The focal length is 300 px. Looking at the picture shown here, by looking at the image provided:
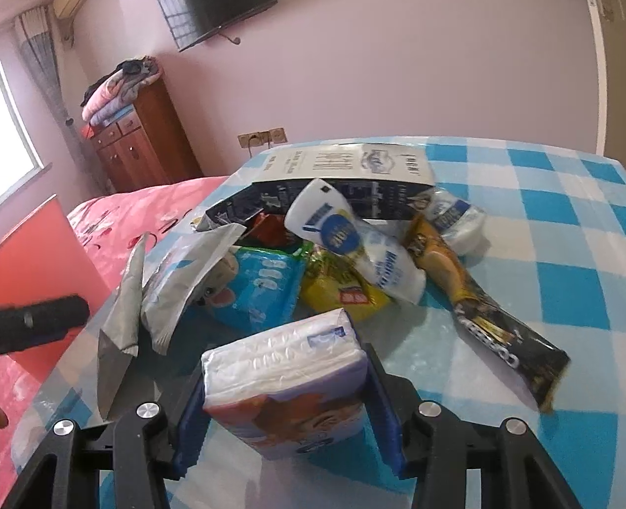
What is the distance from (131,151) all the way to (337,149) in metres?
2.220

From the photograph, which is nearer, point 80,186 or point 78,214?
point 78,214

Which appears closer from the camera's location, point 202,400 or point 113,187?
point 202,400

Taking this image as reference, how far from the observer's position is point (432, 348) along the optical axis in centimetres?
16.1

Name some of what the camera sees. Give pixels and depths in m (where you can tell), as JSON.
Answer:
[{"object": "tissue pack", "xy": [287, 387], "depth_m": 0.084}, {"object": "checked table", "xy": [588, 293]}]

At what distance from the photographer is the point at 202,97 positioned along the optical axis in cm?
168.2

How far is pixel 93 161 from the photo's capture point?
7.040 feet

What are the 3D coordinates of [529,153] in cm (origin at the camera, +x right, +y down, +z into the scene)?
(28.3, -13.6, 30.6)

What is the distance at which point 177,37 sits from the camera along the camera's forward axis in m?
1.321

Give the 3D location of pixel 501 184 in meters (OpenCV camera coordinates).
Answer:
(0.198, -0.076, 0.269)

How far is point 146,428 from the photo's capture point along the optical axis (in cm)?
6.1

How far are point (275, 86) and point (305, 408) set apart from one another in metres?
1.669

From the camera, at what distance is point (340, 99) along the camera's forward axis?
1.357 meters

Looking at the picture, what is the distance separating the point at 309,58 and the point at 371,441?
154.9cm

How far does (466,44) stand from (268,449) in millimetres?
1402

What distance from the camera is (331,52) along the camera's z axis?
1202mm

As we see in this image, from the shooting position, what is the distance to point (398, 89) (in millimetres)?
1196

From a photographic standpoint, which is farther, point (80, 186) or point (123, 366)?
point (80, 186)
